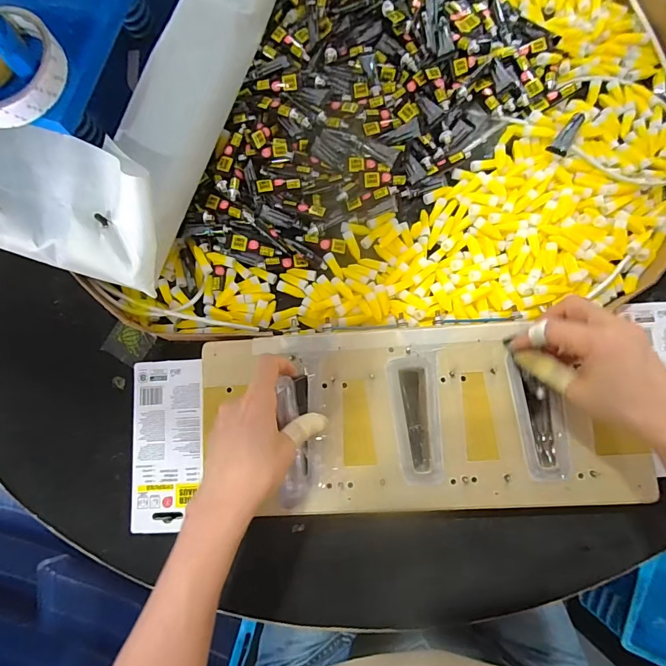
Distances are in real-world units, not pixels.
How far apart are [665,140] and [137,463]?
63.4cm

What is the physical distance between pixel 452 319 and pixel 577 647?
0.390 meters

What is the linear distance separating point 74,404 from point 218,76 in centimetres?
37.2

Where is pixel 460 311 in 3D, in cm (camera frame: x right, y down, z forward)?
(12.5, -2.0, 41.2)

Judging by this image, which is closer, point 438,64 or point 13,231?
point 13,231

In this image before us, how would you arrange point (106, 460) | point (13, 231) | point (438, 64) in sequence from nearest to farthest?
point (13, 231) → point (106, 460) → point (438, 64)

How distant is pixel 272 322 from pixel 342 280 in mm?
85

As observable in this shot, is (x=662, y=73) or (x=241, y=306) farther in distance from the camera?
(x=662, y=73)

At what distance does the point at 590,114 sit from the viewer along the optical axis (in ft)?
1.499

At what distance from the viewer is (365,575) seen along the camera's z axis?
1.270 feet

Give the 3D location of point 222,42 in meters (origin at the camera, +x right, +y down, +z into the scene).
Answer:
(-0.110, -0.287, 0.407)

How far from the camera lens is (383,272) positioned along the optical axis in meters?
0.431

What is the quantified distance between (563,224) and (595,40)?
0.225 metres

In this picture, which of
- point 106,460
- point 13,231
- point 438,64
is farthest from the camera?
point 438,64

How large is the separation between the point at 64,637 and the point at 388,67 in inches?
33.16

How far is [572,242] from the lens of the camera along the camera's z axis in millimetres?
419

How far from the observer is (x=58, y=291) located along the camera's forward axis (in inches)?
16.69

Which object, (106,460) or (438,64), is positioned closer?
(106,460)

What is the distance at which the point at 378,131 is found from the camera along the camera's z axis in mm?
447

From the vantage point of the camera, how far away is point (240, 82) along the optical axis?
44.2cm

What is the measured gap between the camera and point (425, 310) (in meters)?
0.409

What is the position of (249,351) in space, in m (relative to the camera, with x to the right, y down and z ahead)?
(-0.081, 0.018, 0.385)

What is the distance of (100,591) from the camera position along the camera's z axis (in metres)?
0.546
